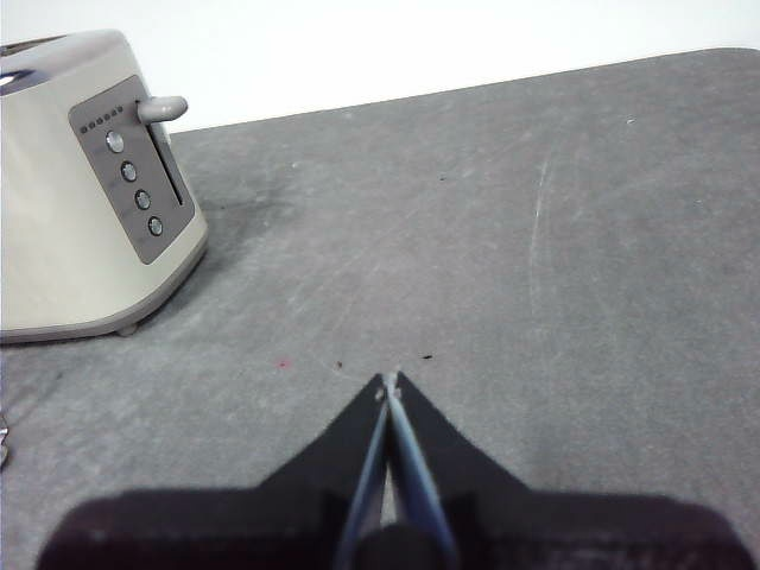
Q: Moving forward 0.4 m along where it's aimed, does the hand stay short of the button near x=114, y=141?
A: no
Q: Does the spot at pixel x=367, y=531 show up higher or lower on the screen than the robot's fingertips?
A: lower
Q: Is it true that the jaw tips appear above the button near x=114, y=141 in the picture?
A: no
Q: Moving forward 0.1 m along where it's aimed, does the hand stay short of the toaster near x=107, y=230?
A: yes
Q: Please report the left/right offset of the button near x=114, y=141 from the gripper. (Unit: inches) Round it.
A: left: 7
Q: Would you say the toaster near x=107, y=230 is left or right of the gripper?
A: left
